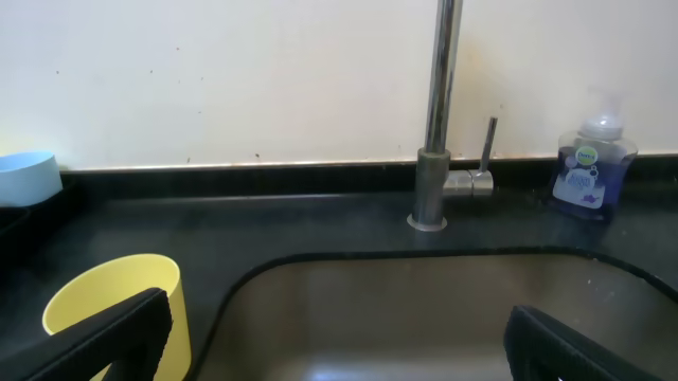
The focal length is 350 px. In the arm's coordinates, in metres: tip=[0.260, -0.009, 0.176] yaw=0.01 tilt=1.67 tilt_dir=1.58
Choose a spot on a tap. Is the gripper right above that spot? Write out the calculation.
Tap: pixel (434, 159)
Where the gripper would land: below the picture
Error right in the picture ≈ 0.074 m
Error up in the picture ≈ 0.254 m
Picture right, in the arm's axes = (cos(yaw), sin(yaw)) = (cos(0.01), sin(0.01)) = (1.000, 0.010)
Picture up, in the arm's axes = (-sin(yaw), cos(yaw)) = (-0.010, 1.000)
Move = error right × picture right + error up × picture up = 0.074 × (1.000, 0.010) + 0.254 × (-0.010, 1.000) = (0.071, 0.255) m
Target = tip + move = (0.260, -0.009) + (0.071, 0.255) = (0.331, 0.246) m
Distance to move = √(0.071² + 0.255²) = 0.265 m
Lined up (within 0.02 m)? 0.265 ≥ 0.02, so no
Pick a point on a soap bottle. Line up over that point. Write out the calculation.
Soap bottle: pixel (593, 168)
Where the gripper would land: below the picture
Error right in the picture ≈ 0.244 m
Error up in the picture ≈ 0.275 m
Picture right, in the arm's axes = (cos(yaw), sin(yaw)) = (cos(0.01), sin(0.01)) = (1.000, 0.010)
Picture up, in the arm's axes = (-sin(yaw), cos(yaw)) = (-0.010, 1.000)
Move = error right × picture right + error up × picture up = 0.244 × (1.000, 0.010) + 0.275 × (-0.010, 1.000) = (0.241, 0.277) m
Target = tip + move = (0.260, -0.009) + (0.241, 0.277) = (0.501, 0.268) m
Distance to move = √(0.241² + 0.277²) = 0.367 m
Lined up before moving (within 0.02 m)? 0.367 ≥ 0.02, so no
